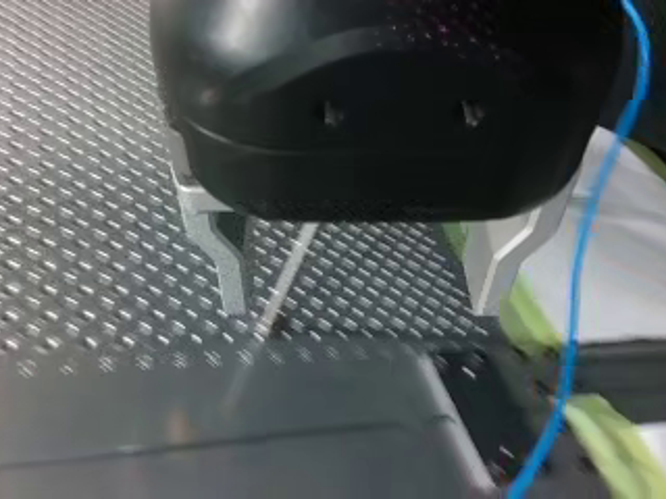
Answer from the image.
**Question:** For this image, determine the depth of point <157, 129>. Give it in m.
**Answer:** About 0.522 m from the camera.

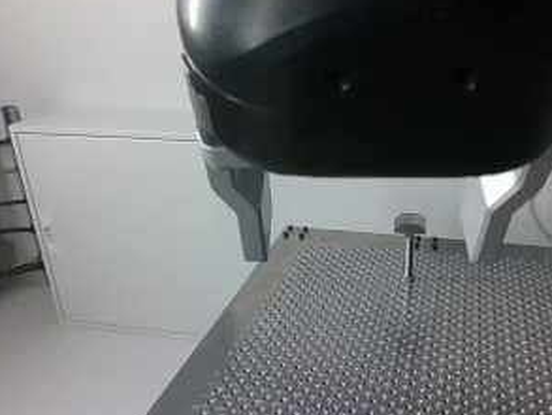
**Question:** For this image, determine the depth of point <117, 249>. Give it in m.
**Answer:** About 1.880 m from the camera.

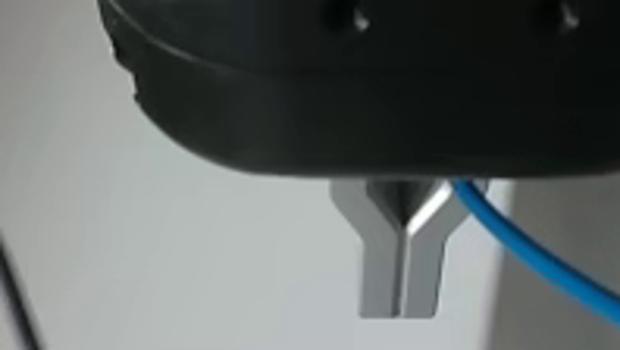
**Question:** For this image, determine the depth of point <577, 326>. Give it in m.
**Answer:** About 0.243 m from the camera.

